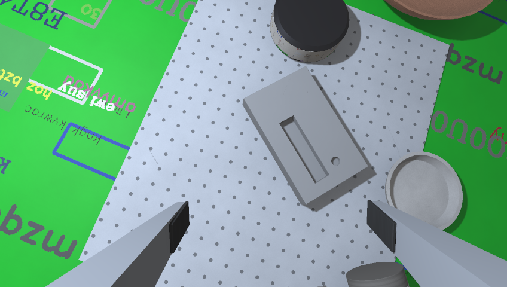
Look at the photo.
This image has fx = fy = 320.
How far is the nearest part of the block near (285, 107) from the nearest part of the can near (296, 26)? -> 0.5 in
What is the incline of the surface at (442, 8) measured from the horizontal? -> 36 deg
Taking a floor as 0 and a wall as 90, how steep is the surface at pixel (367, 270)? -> 90 deg
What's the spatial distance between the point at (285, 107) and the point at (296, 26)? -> 3.5 in
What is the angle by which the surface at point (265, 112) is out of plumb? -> 90 deg
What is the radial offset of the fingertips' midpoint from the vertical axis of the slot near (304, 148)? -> 3.2 in
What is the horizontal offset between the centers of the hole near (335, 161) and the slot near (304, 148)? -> 1.4 in
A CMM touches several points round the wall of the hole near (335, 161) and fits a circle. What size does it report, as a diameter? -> 0.4 in
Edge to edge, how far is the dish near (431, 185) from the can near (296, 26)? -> 5.5 in
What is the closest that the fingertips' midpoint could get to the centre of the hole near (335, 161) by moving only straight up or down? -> 3.9 in
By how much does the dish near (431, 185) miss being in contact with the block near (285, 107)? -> 1.0 in
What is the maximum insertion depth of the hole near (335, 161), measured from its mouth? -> 0.2 in
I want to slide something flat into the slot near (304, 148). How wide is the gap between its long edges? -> 0.7 in
